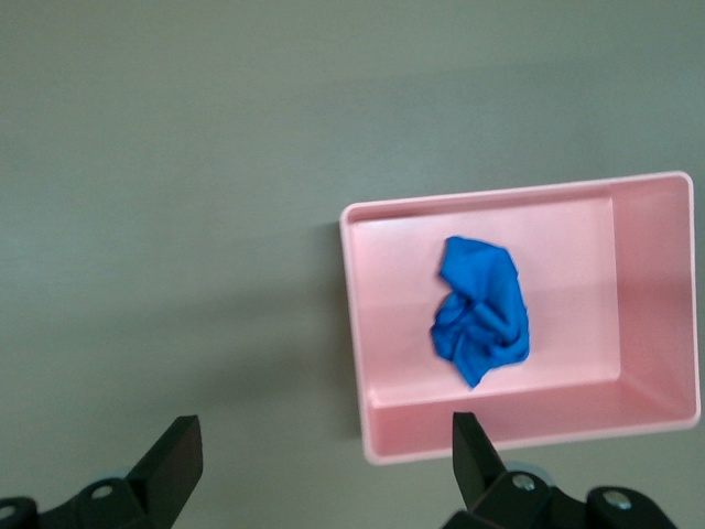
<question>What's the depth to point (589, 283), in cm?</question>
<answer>Around 48.3 cm.</answer>
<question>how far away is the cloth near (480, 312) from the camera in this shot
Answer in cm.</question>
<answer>43.9 cm from the camera.</answer>
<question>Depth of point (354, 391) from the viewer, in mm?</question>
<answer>486 mm or so.</answer>
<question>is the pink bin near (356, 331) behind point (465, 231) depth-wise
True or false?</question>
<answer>False.</answer>
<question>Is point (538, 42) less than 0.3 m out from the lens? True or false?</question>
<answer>False.</answer>
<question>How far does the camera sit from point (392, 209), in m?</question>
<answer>It's 0.442 m away.</answer>
